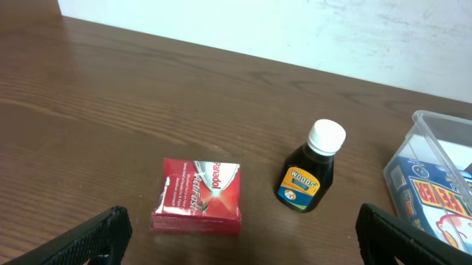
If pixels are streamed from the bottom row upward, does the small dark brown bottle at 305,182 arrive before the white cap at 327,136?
Yes
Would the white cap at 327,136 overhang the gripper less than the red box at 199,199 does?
Yes
